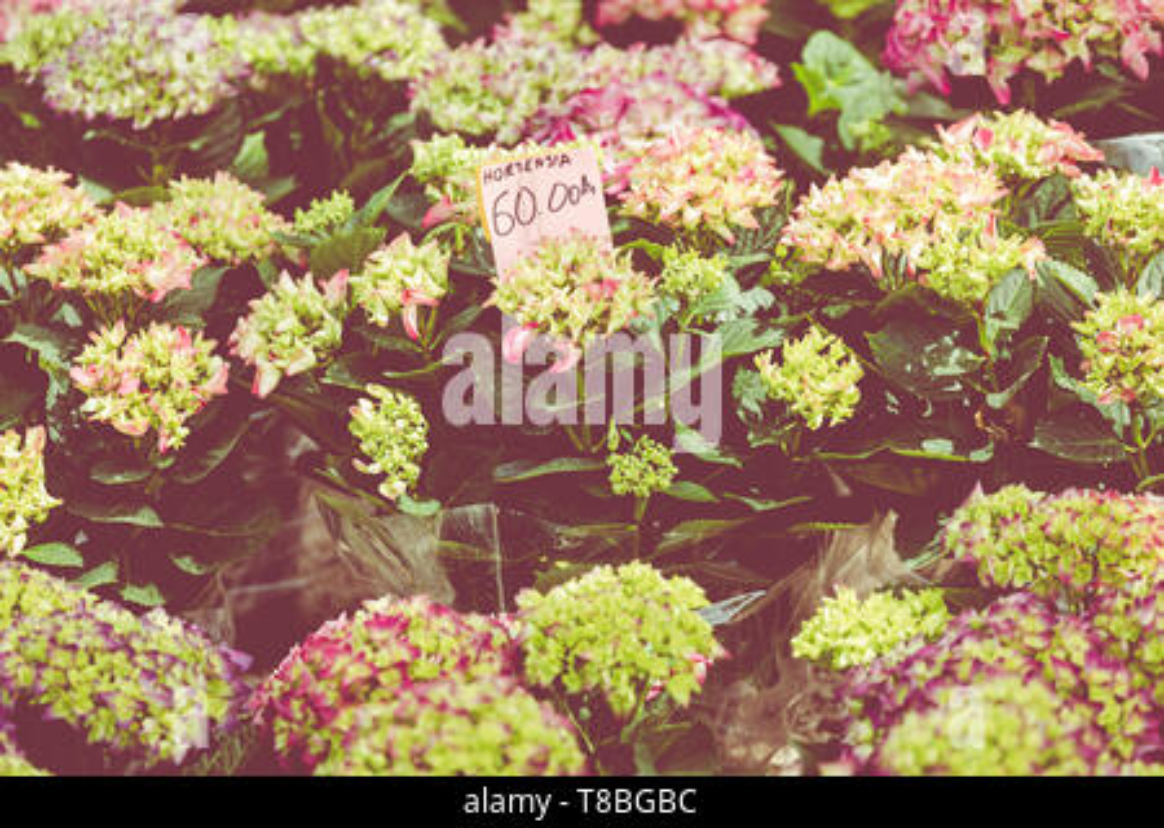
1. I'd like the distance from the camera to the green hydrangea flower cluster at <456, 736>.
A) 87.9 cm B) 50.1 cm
A)
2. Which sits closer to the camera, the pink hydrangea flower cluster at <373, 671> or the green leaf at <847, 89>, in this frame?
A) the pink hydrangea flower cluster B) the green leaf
A)
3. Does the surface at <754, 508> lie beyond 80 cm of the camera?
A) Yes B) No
A)
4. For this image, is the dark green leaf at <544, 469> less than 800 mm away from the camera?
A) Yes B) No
B)
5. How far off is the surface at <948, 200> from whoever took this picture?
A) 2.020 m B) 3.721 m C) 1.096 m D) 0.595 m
C)
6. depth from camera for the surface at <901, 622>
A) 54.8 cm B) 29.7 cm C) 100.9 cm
C)
